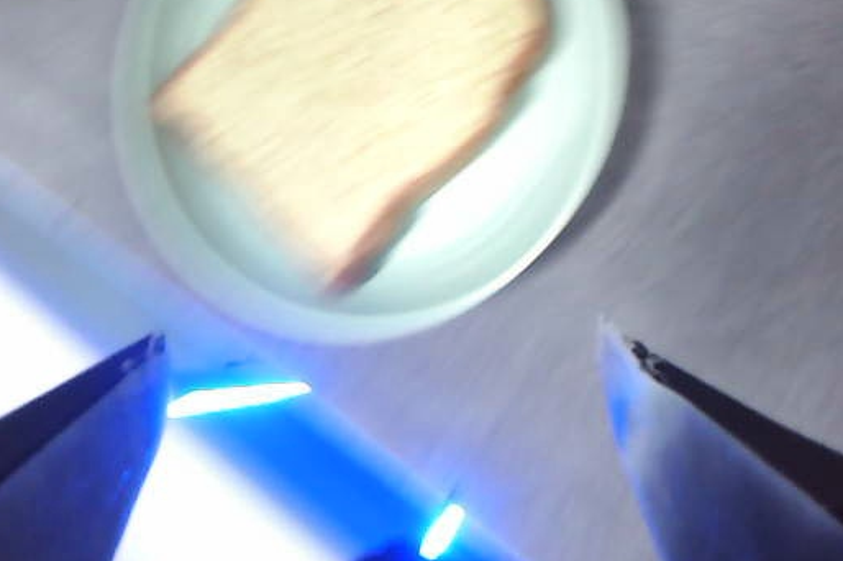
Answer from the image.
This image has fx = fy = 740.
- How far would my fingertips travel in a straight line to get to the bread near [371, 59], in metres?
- 0.170 m
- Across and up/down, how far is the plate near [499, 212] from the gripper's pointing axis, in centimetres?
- right by 4.2 cm, then down by 3.0 cm
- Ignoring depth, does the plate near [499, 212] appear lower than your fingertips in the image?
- no
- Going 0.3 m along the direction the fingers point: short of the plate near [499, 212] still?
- no
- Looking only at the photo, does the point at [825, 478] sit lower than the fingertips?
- yes
